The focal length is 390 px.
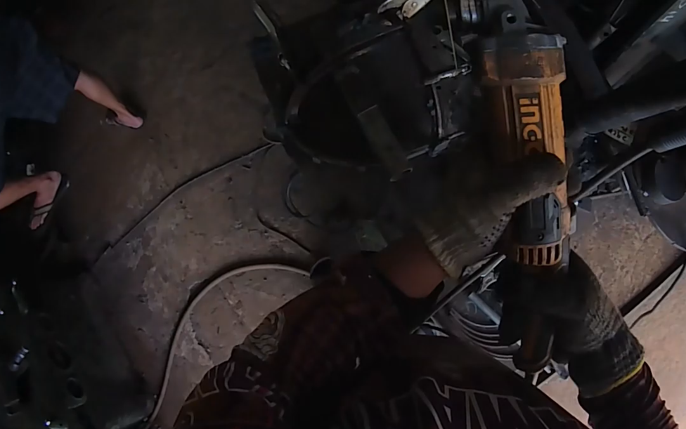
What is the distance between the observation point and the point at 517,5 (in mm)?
242

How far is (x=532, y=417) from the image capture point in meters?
0.256

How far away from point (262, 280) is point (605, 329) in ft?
4.187

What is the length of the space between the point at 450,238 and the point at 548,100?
0.436 feet

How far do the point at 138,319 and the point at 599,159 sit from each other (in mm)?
1697

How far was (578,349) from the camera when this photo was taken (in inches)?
11.47

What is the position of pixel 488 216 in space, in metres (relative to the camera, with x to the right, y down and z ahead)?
(0.106, 0.000, 0.275)

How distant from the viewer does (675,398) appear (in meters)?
1.210

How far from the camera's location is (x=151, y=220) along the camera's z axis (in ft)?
5.146

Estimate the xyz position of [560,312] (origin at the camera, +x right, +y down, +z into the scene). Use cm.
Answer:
(18.4, 8.0, 28.7)

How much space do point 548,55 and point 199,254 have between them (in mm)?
1463

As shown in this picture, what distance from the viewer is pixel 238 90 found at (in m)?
1.730

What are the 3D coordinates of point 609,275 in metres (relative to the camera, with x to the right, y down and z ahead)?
(1.031, 0.208, 1.252)

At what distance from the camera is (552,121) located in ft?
0.846

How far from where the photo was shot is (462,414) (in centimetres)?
24.8

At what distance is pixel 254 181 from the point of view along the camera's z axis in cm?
152.5

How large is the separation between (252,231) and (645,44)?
53.23 inches
